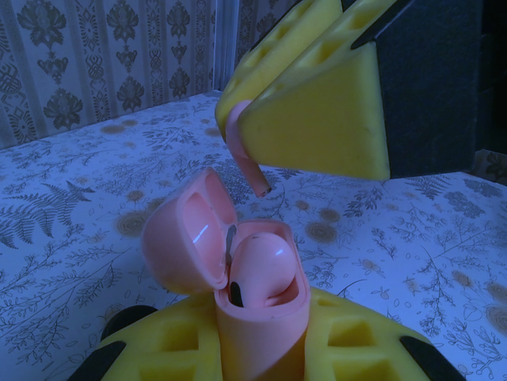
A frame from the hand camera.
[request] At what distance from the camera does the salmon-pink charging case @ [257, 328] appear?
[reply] ~5.9 centimeters.
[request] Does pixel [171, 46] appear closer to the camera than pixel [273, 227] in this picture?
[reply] No.
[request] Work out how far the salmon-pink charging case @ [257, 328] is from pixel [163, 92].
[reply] ~73.6 centimeters.
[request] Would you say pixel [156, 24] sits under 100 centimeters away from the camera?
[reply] Yes.
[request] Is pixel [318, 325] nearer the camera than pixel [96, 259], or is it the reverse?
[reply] Pixel [318, 325].
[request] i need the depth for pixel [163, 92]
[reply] ~71.5 centimeters.
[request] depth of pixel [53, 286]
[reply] ~27.3 centimeters.
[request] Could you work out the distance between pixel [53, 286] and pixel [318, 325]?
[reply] ~29.0 centimeters.
